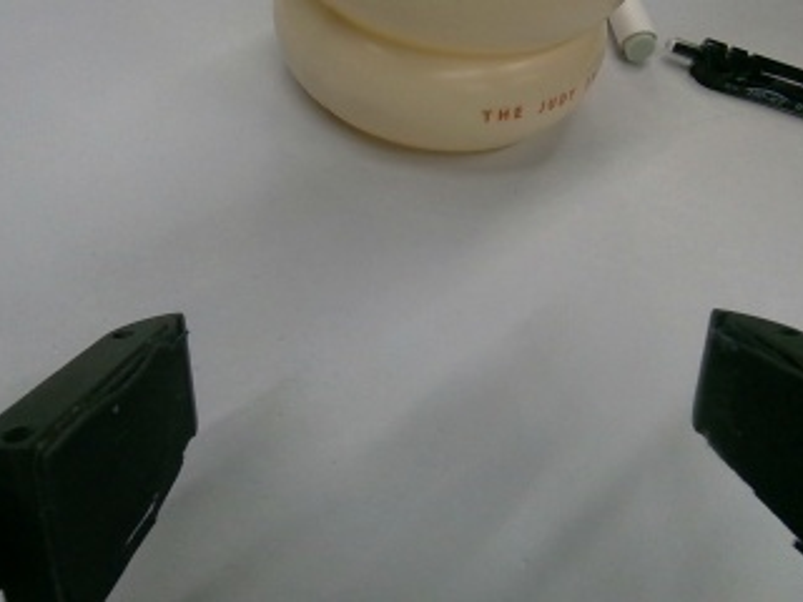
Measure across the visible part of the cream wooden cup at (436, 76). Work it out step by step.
Actual size ≈ 8.7 cm
Endpoints: (294, 76), (593, 76)
Apparent size = 593 − 294 = 299 px
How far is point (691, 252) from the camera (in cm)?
15.7
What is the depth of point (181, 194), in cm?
15.1
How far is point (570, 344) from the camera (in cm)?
13.7
